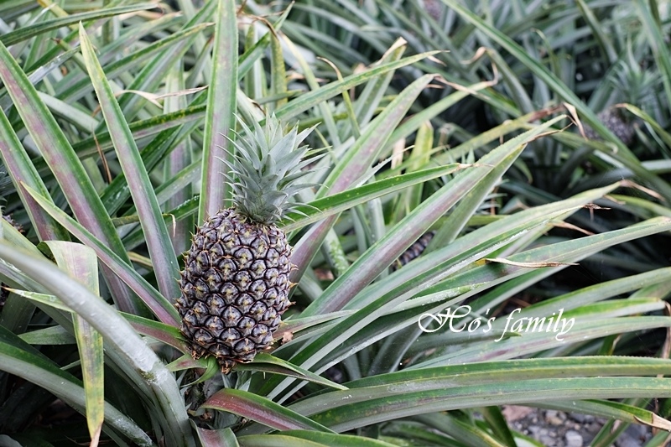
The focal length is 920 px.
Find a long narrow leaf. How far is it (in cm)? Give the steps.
Location: (135, 176)
Endpoints: (80, 25), (175, 297)
Apparent span = √((175 - 80)² + (297 - 25)²) = 288 px
Physical span ≈ 34.5 cm
Distance = focal length × physical span / apparent span = 920 × 34.5 / 288 = 110.2 cm
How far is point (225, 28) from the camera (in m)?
1.214
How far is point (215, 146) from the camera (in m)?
1.144
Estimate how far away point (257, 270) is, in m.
1.004
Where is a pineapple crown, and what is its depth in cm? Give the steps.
Location: (267, 168)
Endpoints: (257, 220), (277, 118)
Apparent span = √((277 - 257)² + (220 - 118)²) = 104 px
Physical span ≈ 11.3 cm
Distance = focal length × physical span / apparent span = 920 × 11.3 / 104 = 100.0 cm
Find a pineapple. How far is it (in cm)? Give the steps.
Location: (244, 251)
Endpoints: (221, 369), (277, 120)
Apparent span = √((277 - 221)² + (369 - 120)²) = 255 px
Physical span ≈ 28.0 cm
Distance = focal length × physical span / apparent span = 920 × 28.0 / 255 = 101.0 cm
